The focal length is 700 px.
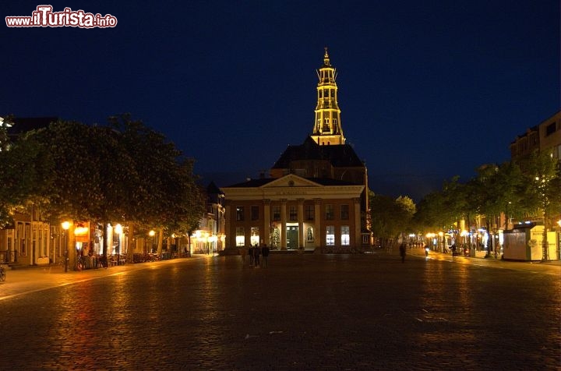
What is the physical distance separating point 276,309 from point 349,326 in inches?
185

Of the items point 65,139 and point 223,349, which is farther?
point 65,139

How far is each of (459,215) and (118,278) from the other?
4918cm

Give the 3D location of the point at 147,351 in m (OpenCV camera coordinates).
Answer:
(-2.49, 3.11, 13.12)

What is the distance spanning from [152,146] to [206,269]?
61.1 feet

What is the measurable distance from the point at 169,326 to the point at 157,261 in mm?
57833

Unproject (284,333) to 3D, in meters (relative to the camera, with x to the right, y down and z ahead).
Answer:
(0.08, 3.23, 15.20)

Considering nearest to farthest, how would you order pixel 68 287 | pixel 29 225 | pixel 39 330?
1. pixel 39 330
2. pixel 68 287
3. pixel 29 225

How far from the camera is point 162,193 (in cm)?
6162

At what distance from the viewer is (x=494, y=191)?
62.1 meters

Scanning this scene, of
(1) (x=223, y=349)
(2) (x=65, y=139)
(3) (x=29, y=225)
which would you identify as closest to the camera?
(1) (x=223, y=349)

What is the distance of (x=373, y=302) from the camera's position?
22.5m

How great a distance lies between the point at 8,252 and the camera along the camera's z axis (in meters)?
55.2

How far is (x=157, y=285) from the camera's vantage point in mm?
32562

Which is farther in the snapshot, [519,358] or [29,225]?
[29,225]

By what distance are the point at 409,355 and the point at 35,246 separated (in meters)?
54.7

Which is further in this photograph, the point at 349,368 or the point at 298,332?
the point at 298,332

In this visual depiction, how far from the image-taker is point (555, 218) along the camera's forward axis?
225 feet

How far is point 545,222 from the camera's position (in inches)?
2206

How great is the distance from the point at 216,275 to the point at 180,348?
92.0 ft

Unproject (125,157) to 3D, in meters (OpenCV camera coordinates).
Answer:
(-11.62, -2.14, 52.56)

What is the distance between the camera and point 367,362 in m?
11.7

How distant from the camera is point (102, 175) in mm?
51531
